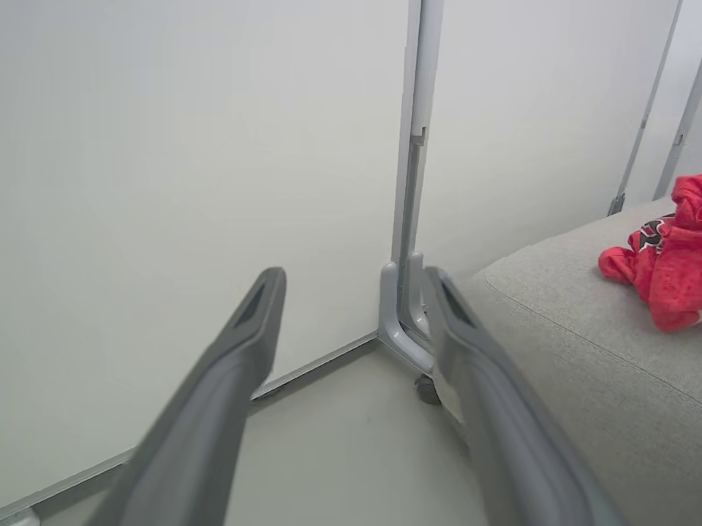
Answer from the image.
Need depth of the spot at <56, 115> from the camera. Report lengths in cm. Approximately 35.1 centimeters
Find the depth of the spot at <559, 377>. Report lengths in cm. Approximately 38.9 centimeters
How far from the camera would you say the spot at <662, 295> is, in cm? Approximately 33.2 centimeters
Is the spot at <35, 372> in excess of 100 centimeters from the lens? No
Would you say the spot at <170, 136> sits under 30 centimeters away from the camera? No
